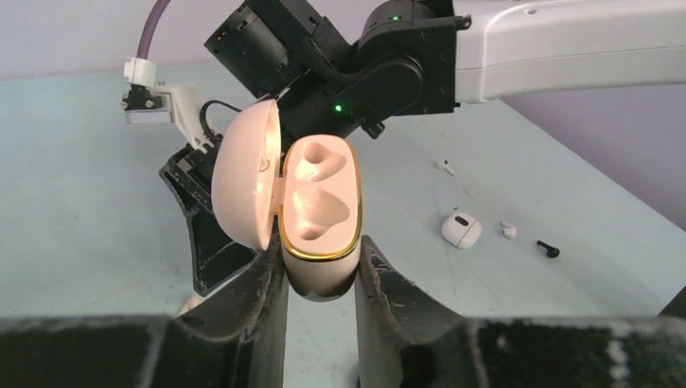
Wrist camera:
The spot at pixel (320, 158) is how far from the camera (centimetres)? ~13.0 cm
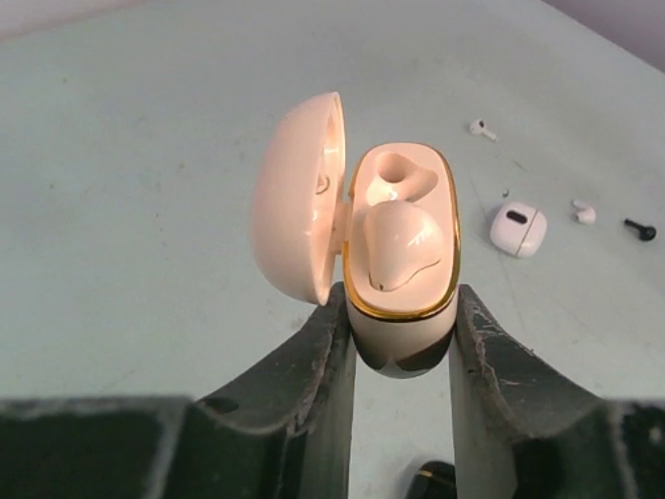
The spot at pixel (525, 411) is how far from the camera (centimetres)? ~6.8 cm
